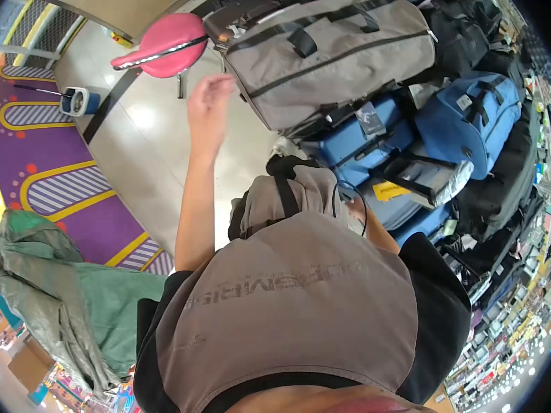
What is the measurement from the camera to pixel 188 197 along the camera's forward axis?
320mm

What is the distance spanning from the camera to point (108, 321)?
649mm

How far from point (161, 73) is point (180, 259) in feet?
2.887

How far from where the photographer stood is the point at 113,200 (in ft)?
4.350

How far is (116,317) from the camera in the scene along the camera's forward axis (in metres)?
0.717

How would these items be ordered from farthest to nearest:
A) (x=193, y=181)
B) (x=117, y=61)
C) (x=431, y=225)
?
(x=431, y=225) → (x=117, y=61) → (x=193, y=181)

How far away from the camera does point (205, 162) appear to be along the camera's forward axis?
0.298 m

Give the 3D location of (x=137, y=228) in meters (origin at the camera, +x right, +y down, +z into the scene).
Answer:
(-1.211, 0.202, 1.577)

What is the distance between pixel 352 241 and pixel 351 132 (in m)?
0.615

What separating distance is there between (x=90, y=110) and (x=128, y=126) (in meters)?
0.518

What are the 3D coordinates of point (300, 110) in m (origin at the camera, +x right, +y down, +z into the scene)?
(0.062, -0.229, 0.470)

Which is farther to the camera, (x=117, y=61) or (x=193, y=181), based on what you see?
(x=117, y=61)

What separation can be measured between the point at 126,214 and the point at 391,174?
1873 millimetres

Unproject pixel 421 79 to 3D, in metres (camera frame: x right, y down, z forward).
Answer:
(0.645, -0.540, 0.629)

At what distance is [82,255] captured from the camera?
0.831 metres

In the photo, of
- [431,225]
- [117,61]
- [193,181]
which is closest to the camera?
[193,181]

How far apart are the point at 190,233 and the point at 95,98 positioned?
2.050 m

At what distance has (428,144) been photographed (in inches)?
29.19

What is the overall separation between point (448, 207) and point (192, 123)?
4.110 ft

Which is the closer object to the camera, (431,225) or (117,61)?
(117,61)

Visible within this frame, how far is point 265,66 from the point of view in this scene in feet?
1.181

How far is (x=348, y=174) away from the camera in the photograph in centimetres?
81.2
